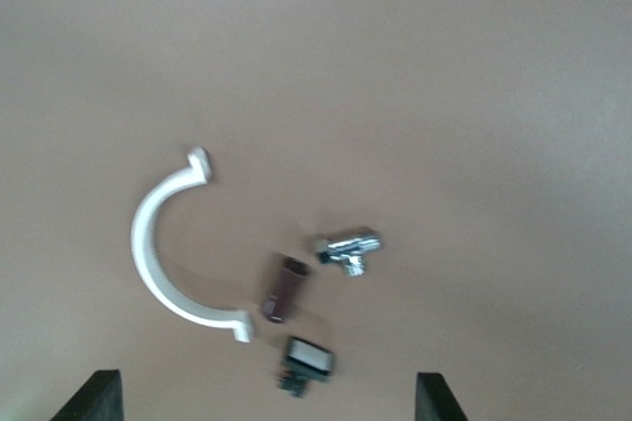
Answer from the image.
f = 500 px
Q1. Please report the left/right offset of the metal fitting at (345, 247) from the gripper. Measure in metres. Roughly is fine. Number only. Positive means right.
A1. 0.05

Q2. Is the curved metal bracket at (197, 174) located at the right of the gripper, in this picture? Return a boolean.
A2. False

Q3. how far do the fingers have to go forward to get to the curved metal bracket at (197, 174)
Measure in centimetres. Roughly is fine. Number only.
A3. 30

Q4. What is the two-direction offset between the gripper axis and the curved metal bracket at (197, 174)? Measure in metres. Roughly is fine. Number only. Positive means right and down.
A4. -0.08, -0.07

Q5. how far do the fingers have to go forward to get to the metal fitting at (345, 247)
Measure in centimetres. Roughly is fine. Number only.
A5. 31

